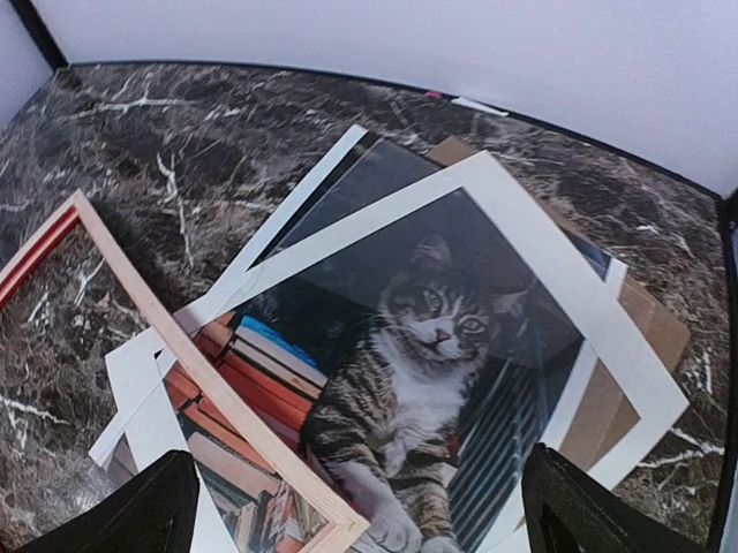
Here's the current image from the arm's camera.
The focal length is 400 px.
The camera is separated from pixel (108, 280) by 12.9 in.
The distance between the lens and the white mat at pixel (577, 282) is 11.7 in.
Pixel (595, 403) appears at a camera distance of 10.0 in.
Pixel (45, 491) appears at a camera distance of 9.4 in.
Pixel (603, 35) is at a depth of 11.3 in.
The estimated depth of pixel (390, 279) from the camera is 12.2 in.
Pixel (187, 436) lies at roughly 10.3 in from the camera.
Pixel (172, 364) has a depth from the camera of 11.3 in.
